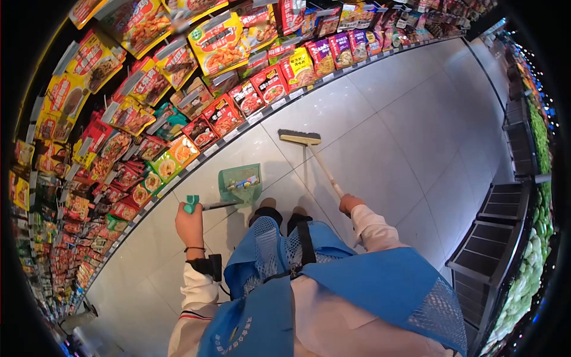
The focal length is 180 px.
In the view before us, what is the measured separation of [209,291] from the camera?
0.305 meters

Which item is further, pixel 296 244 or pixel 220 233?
pixel 220 233

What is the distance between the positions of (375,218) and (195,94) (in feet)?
2.499

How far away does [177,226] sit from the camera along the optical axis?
0.380 meters

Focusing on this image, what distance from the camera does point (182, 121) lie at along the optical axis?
771 mm

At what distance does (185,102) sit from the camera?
61.4 centimetres

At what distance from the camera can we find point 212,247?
1.104m

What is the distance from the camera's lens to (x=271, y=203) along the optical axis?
3.733 ft

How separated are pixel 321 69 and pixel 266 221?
3.214 ft

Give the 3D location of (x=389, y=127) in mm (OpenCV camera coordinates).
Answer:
(759, -431, 1177)

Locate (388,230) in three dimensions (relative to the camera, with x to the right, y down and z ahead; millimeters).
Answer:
(218, 99, 346)

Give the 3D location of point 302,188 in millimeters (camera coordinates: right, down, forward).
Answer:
(89, 24, 1162)

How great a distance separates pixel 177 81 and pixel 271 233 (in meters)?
0.648

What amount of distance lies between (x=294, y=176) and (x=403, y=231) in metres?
0.995

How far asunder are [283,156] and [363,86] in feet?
2.844

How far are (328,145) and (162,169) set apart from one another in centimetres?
108.3

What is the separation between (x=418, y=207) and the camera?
1215 mm

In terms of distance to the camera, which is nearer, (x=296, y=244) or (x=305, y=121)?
(x=296, y=244)

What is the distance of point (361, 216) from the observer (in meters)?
0.416

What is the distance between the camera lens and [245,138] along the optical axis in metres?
1.181
